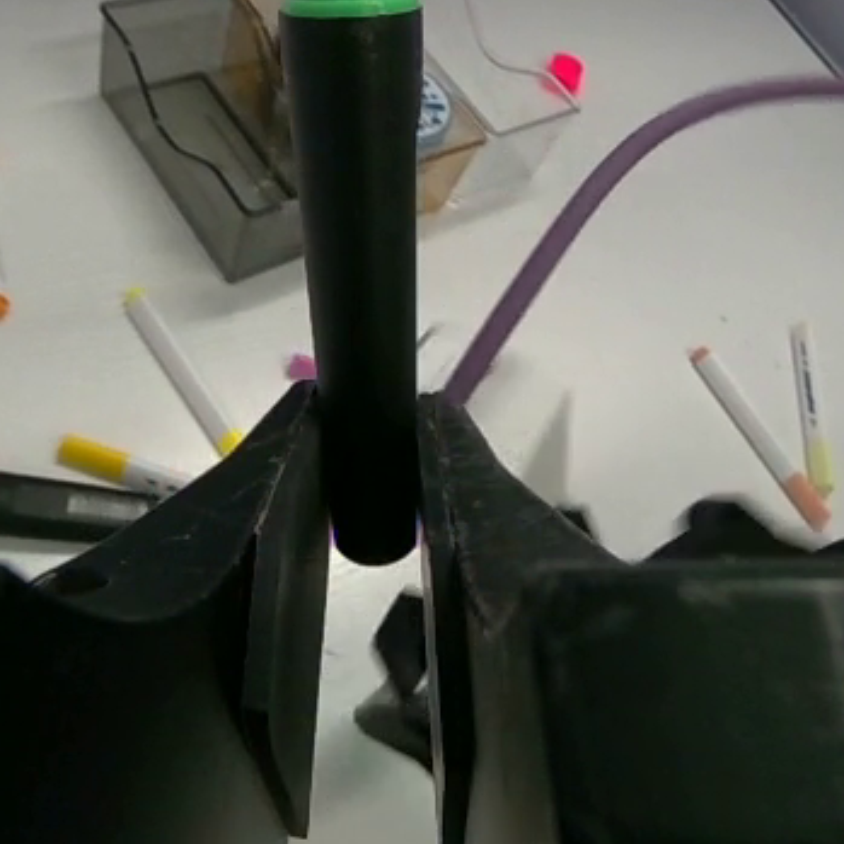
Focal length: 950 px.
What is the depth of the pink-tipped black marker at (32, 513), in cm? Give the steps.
Physical size ≈ 2.5 cm
Edges: (30, 538), (36, 478)
Size in pixels = √((36 − 30)² + (538 − 478)²) = 60 px
Depth = focal length × physical size ÷ size in pixels = 950 × 2.5 ÷ 60 = 39.6 cm
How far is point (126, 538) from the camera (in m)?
0.084
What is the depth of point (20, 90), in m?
0.535
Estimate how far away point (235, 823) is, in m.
0.064
